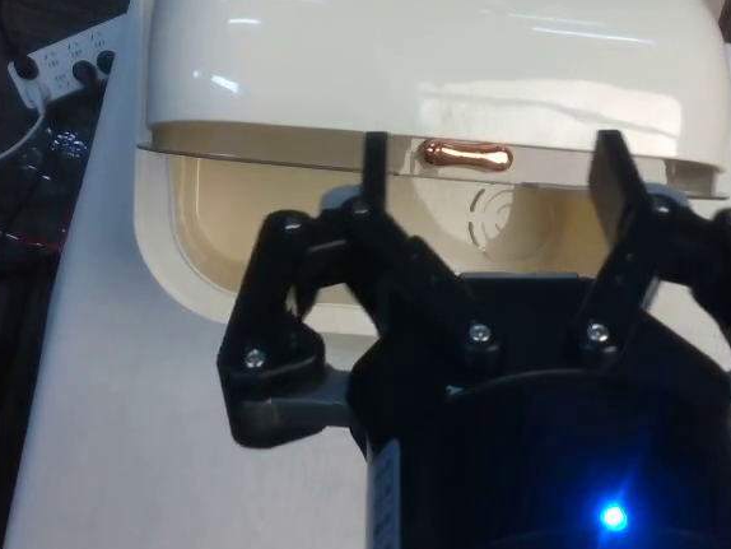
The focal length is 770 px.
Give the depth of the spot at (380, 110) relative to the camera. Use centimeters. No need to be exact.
The spot at (380, 110) sits about 36 centimeters away.

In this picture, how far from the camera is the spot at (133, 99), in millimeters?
Approximately 615 millimeters.

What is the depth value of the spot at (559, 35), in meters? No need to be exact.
Roughly 0.38 meters from the viewpoint.

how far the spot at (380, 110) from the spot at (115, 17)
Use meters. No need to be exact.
Roughly 1.15 meters in a straight line.

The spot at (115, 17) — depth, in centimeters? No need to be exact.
Roughly 136 centimeters.

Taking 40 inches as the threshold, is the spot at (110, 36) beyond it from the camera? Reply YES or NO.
YES

